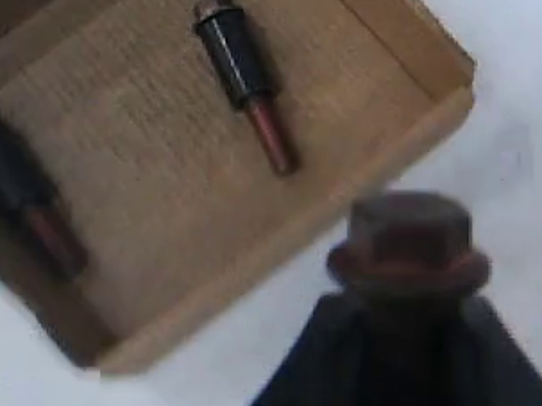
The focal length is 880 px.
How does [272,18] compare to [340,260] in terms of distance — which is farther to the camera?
[272,18]

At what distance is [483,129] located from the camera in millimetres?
324

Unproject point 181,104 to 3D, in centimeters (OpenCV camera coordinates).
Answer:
(-3.4, -3.8, 34.1)

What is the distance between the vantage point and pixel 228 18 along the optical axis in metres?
0.338

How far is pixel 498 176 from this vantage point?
32.0 cm

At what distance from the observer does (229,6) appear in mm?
340

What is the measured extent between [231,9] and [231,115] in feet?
0.135

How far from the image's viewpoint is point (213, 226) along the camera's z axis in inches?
13.03

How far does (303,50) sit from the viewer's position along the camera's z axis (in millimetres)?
338

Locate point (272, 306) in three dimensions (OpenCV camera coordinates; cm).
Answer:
(0.1, 3.7, 32.3)

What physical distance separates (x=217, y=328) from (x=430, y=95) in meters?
0.115

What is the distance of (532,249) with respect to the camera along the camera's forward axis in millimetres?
313

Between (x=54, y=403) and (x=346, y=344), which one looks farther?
(x=54, y=403)

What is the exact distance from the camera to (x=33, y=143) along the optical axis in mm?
346

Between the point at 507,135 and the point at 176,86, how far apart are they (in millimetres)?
127

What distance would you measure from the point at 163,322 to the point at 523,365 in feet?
0.714

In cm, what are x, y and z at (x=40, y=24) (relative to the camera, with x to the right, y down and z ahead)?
(-8.8, -7.0, 35.2)

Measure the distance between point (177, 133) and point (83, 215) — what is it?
45 millimetres

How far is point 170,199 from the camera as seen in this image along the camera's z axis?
335 mm

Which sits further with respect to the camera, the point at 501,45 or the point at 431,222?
the point at 501,45

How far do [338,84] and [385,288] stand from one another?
0.776 feet
